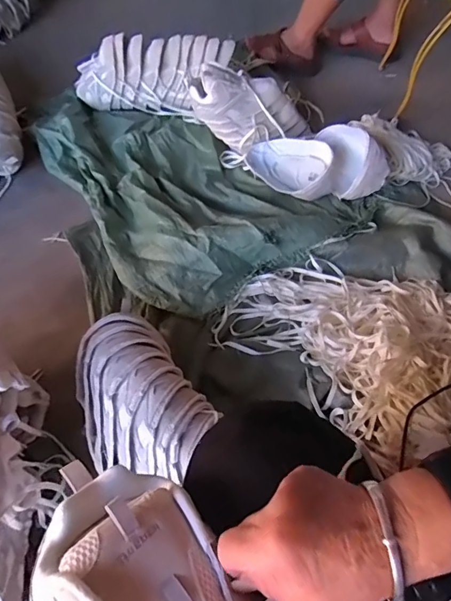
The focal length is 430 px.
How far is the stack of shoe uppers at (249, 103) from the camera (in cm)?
107.9
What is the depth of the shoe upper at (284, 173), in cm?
106.5
